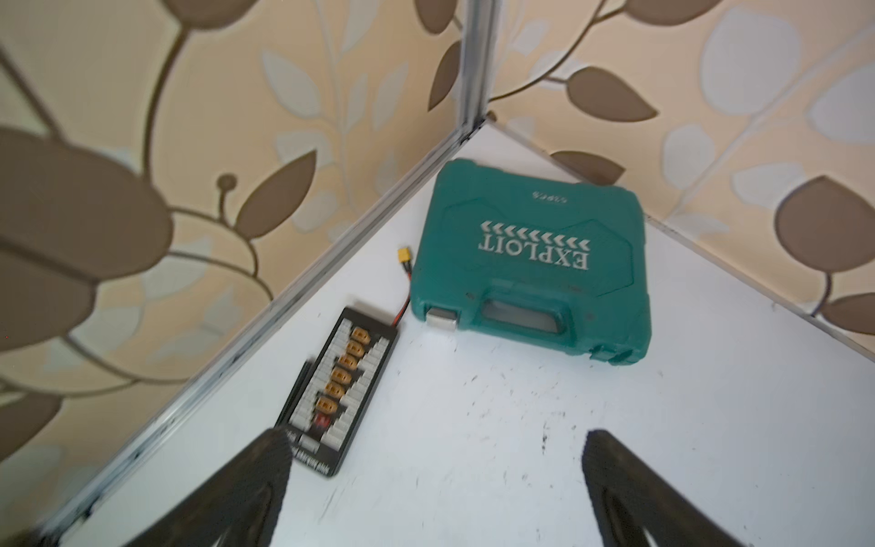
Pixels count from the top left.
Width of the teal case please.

23.5 cm, roughly.

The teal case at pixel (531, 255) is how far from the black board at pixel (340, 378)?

23.0 cm or so.

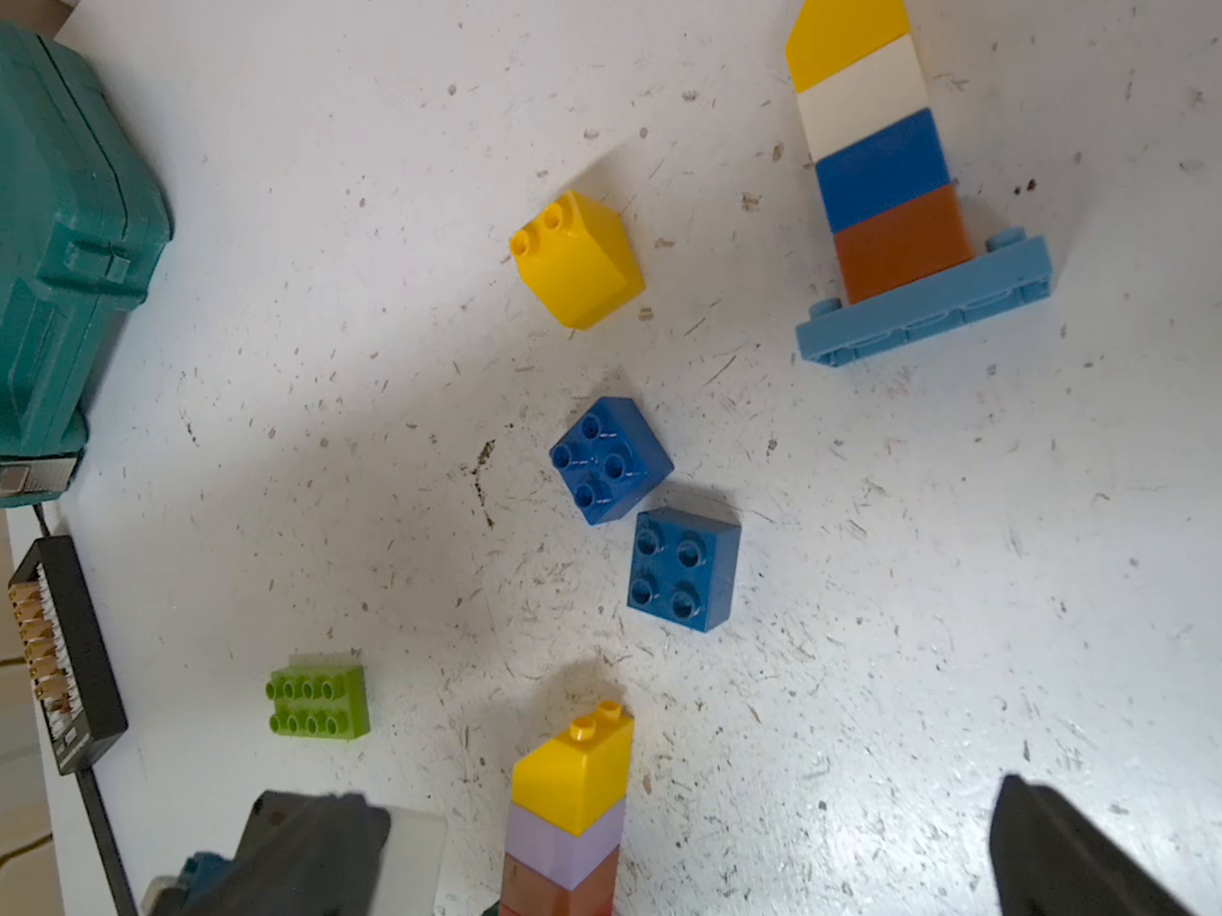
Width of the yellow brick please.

4.1 cm, roughly.

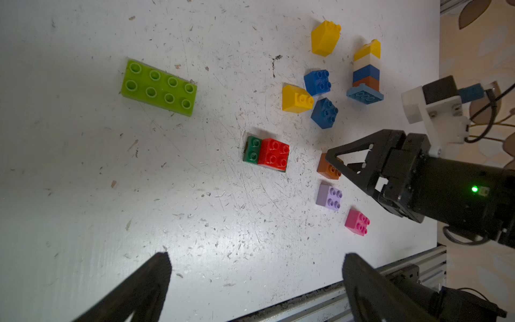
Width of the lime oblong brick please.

3.4 cm, roughly.

